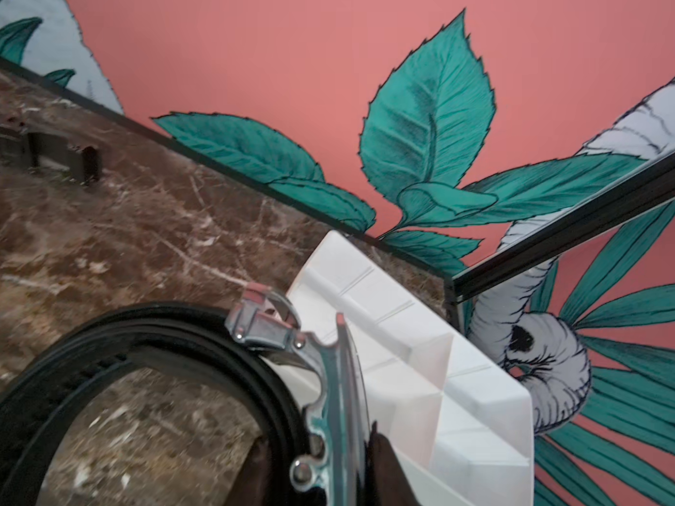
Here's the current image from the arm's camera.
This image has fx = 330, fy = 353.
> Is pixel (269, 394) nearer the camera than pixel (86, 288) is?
Yes
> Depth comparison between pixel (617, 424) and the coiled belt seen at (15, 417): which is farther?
pixel (617, 424)
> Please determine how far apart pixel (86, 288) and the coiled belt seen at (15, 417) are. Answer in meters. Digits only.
0.238
